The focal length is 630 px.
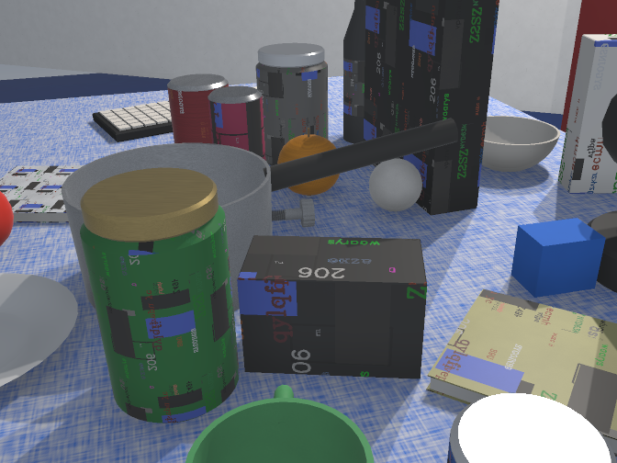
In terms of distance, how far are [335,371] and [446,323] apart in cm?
10.8

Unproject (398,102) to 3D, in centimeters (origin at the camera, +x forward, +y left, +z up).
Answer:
(69.7, -10.1, 14.4)

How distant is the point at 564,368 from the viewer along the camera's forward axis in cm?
41.7

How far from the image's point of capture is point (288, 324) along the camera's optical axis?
1.375ft

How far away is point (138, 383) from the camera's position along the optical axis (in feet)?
1.244

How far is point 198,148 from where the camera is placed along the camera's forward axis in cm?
59.8

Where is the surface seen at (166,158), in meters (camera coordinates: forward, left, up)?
(0.601, 0.136, 0.070)

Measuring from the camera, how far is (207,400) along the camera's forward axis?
15.55 inches

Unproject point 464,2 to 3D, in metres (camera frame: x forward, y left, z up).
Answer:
(0.573, -0.143, 0.210)

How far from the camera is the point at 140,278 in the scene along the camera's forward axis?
344mm

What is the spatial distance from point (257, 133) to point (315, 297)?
259mm

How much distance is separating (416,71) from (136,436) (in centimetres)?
44.5

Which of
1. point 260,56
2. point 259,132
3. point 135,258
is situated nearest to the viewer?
point 135,258

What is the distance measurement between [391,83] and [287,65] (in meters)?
0.124

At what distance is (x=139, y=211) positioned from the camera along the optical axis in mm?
339

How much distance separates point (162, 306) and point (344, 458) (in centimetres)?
13.4

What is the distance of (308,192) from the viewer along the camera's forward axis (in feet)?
2.291

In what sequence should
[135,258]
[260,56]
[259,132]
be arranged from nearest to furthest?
[135,258]
[259,132]
[260,56]

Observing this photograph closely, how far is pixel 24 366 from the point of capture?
429 mm

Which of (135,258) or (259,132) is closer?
(135,258)

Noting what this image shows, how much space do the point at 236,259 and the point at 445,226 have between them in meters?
0.249

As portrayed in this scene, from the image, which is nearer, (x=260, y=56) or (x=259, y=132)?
(x=259, y=132)
